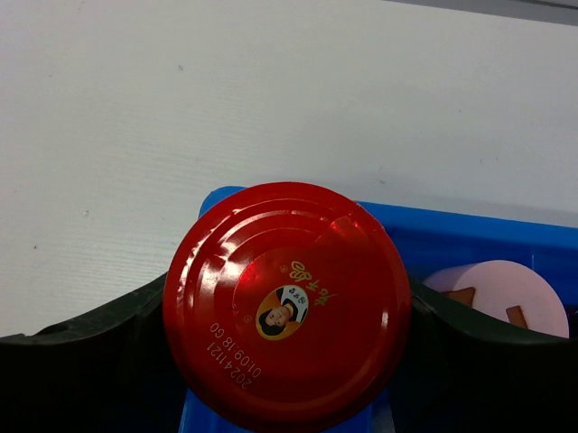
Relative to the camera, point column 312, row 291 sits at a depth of 0.096m.
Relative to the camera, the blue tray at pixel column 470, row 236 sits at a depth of 0.169m.
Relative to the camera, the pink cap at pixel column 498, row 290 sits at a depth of 0.132m.
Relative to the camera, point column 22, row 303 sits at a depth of 0.229m.
